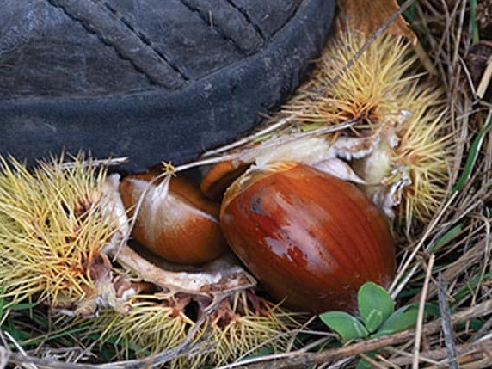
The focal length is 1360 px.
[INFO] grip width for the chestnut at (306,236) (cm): 3.3
